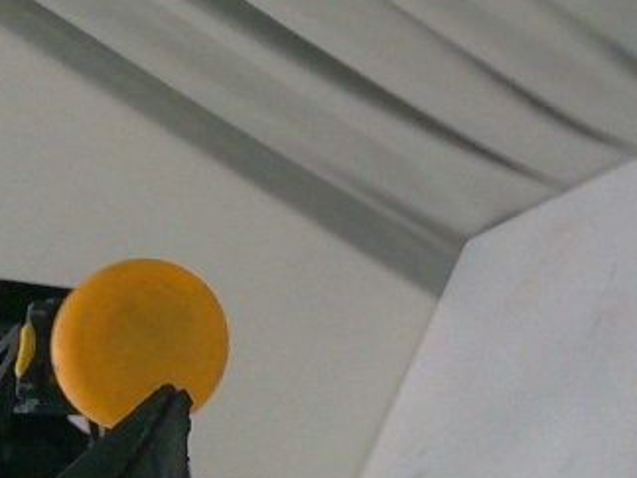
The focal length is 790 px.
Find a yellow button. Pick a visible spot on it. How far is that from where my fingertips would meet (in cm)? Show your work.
Where the fingertips would meet: pixel (475, 387), depth ≈ 10.0 cm
Yellow button: pixel (139, 328), depth ≈ 19.1 cm
Ahead = object depth − fingertip depth = 19.1 − 10.0 = 9.1 cm
Right of the fingertips ≈ -7.5 cm
Down from the fingertips ≈ 0.6 cm
Straight-line distance = √(ahead² + right² + down²) = √(9.1² + (-7.5)² + 0.6²) = 11.8 cm
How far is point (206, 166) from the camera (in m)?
0.956
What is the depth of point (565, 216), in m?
0.833
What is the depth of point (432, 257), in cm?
103.3
